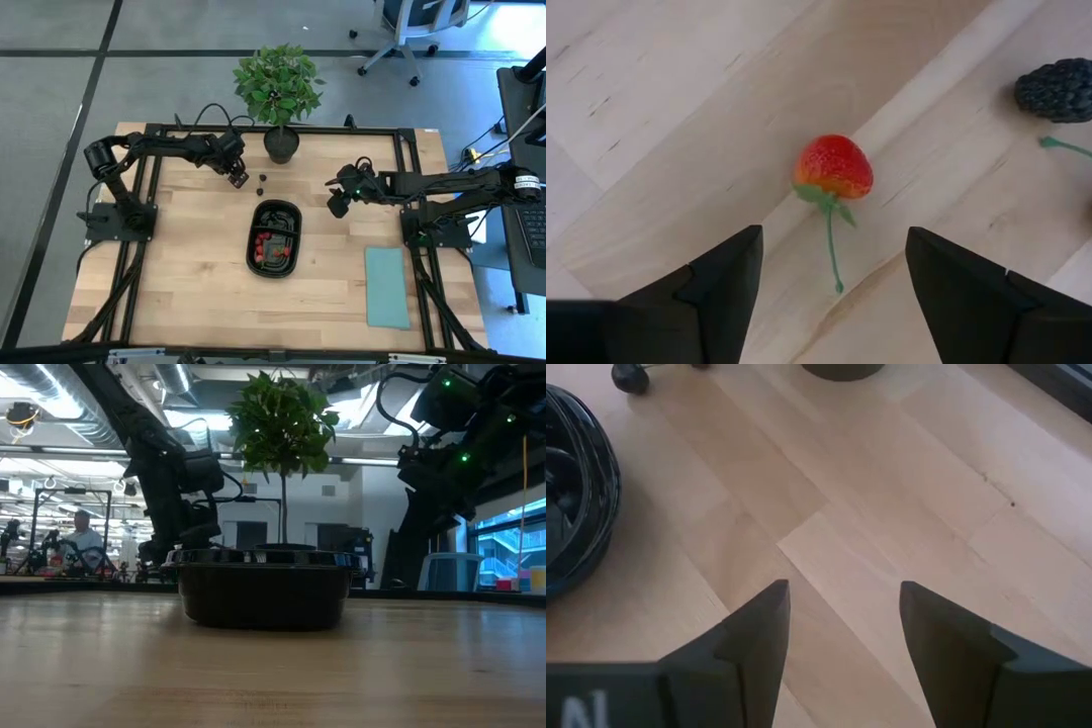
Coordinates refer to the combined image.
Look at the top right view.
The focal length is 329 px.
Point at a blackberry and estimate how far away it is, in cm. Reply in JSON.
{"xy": [1068, 90], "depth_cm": 11.2}
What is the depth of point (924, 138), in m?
0.12
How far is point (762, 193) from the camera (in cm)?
12.1
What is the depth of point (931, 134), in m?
0.12
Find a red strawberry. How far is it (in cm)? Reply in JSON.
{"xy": [835, 166], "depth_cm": 10.5}
